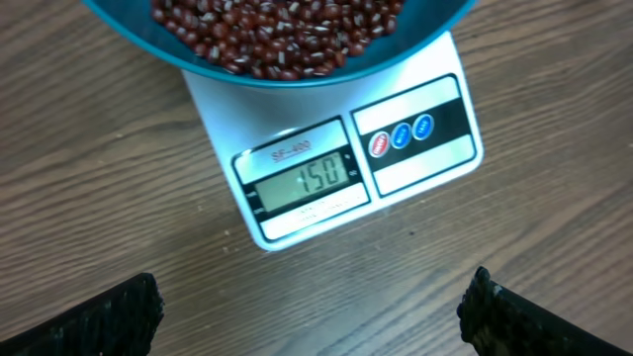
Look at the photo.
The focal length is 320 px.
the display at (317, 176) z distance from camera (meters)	0.190
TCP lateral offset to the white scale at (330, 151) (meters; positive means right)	0.008
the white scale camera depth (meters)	0.188
